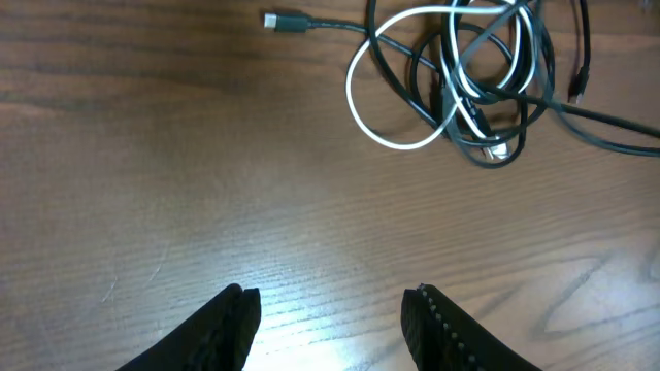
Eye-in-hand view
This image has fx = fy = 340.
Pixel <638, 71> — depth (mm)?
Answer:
It's roughly 314 mm from the lens.
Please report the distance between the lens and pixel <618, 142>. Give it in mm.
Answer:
I'd estimate 309 mm.
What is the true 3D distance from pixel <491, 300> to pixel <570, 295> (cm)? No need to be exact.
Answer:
It's about 9 cm.
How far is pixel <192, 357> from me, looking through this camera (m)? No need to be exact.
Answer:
0.06 m or so.
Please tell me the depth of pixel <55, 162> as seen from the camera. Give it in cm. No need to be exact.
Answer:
Pixel <55, 162> sits about 18 cm away.
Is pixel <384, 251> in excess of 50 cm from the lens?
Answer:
No.
